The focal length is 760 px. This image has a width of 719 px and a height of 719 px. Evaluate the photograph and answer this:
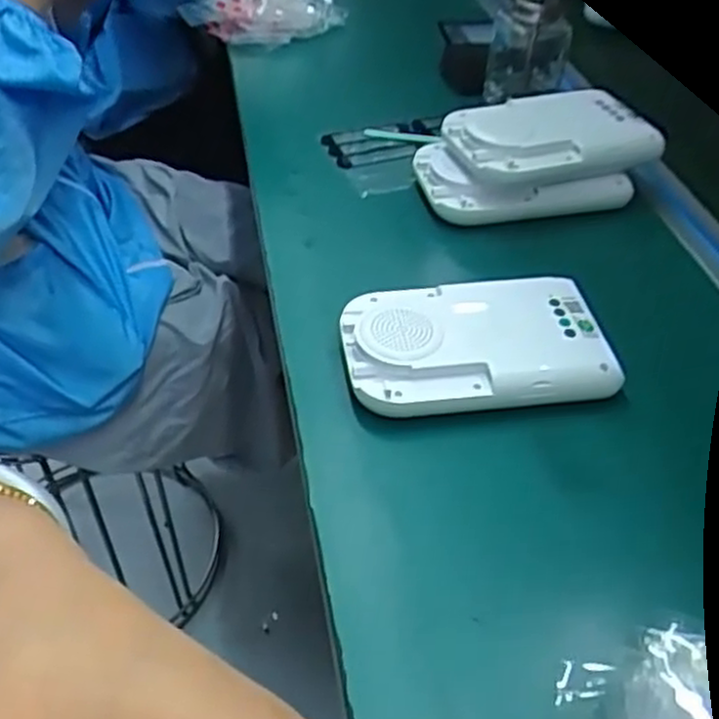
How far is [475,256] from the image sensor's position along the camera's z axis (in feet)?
1.768

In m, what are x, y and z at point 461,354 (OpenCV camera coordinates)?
(0.057, -0.003, 0.426)

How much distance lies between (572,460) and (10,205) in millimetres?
432

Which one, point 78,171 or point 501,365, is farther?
point 78,171

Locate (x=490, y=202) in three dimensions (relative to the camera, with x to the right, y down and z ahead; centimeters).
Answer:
(9.4, -11.2, 54.4)

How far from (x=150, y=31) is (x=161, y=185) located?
0.988ft

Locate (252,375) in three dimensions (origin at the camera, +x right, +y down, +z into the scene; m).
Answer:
(-0.115, 0.017, 0.819)

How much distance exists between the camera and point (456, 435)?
0.419 meters

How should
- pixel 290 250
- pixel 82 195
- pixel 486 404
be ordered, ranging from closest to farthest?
pixel 486 404
pixel 290 250
pixel 82 195

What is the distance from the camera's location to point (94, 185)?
2.531 feet

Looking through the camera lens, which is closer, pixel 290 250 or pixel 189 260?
pixel 290 250

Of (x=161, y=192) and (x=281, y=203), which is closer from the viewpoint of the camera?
(x=281, y=203)

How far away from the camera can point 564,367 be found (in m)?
0.423

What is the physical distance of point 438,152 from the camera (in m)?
0.582

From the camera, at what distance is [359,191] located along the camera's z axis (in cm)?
58.7

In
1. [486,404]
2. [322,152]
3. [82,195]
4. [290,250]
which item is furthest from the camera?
[82,195]

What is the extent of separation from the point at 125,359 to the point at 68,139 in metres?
0.208

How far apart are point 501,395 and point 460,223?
17.9cm

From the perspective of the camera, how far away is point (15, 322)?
2.246 feet

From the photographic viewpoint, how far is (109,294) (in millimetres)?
730

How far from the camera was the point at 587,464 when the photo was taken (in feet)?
1.334

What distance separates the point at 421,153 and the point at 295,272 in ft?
0.501

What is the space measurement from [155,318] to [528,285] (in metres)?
0.424
